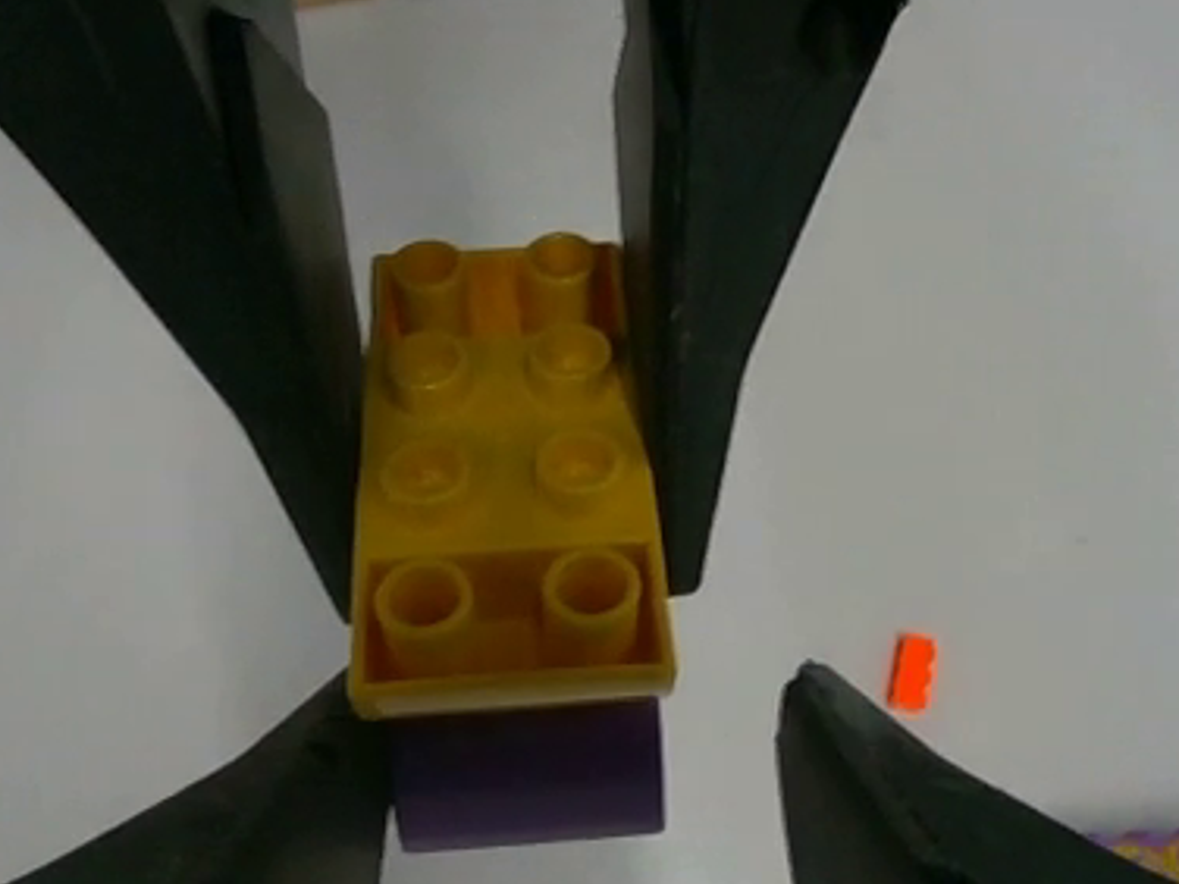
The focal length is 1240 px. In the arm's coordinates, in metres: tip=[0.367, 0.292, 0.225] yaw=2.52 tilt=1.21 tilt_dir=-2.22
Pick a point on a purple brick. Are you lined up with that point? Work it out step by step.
Purple brick: at (512, 775)
Going straight down, the gripper lands at: (585, 697)
Offset right in the image ≈ -0.009 m
Offset up in the image ≈ -0.010 m
Image right, in the arm's axes = (cos(yaw), sin(yaw)) = (cos(2.52), sin(2.52)) = (-0.813, 0.582)
Image up, in the arm's axes = (-sin(yaw), cos(yaw)) = (-0.582, -0.813)
Move = offset right × image right + offset up × image up = -0.009 × (-0.813, 0.582) + (-0.010) × (-0.582, -0.813) = (0.013, 0.003) m
Goal = tip + move = (0.367, 0.292) + (0.013, 0.003) = (0.380, 0.295) m
Length of the move = √(0.013² + 0.003²) = 0.013 m
Lined up (within 0.02 m)? 0.013 < 0.02, so yes
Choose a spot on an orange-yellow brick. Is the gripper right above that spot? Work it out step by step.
Orange-yellow brick: at (512, 590)
Going straight down, the gripper lands at: (585, 697)
Offset right in the image ≈ -0.009 m
Offset up in the image ≈ 0.006 m
Image right, in the arm's axes = (cos(yaw), sin(yaw)) = (cos(2.52), sin(2.52)) = (-0.813, 0.582)
Image up, in the arm's axes = (-sin(yaw), cos(yaw)) = (-0.582, -0.813)
Move = offset right × image right + offset up × image up = -0.009 × (-0.813, 0.582) + 0.006 × (-0.582, -0.813) = (0.004, -0.010) m
Goal = tip + move = (0.367, 0.292) + (0.004, -0.010) = (0.371, 0.282) m
Length of the move = √(0.004² + (-0.010)²) = 0.011 m
Lined up (within 0.02 m)? 0.011 < 0.02, so yes
